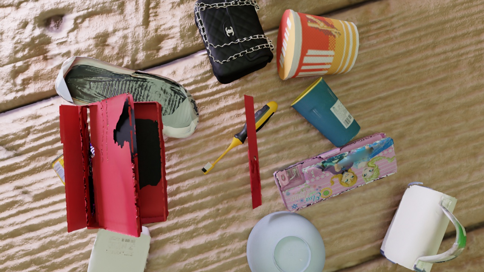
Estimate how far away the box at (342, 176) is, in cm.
65.3
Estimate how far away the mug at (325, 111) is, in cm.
65.7
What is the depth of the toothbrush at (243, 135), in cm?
67.4
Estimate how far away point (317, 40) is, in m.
0.585
